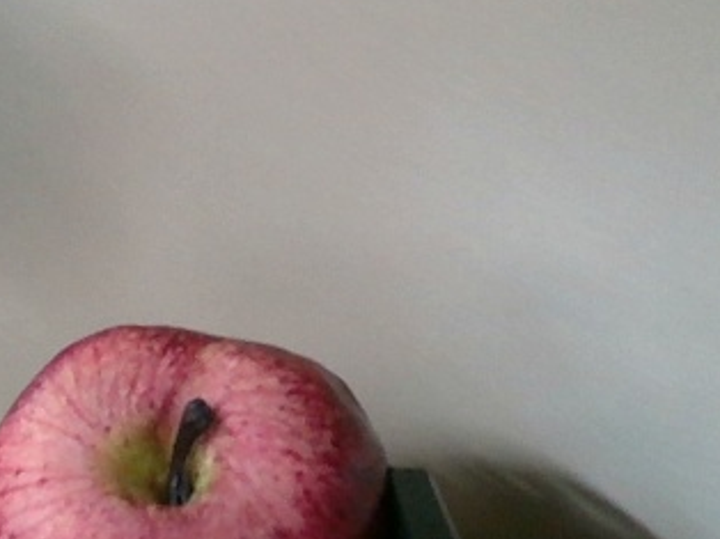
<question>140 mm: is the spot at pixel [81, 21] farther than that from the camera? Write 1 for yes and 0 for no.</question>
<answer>1</answer>
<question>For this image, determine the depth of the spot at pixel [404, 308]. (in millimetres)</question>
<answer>Somewhere near 357 mm.</answer>
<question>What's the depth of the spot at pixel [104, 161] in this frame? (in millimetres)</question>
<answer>I'd estimate 328 mm.</answer>
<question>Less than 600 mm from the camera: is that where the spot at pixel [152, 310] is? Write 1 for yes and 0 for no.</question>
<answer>1</answer>
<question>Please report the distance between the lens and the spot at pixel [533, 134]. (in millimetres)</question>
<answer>The spot at pixel [533, 134] sits about 346 mm away.</answer>
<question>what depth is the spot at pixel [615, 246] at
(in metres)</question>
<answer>The spot at pixel [615, 246] sits about 0.361 m away.</answer>
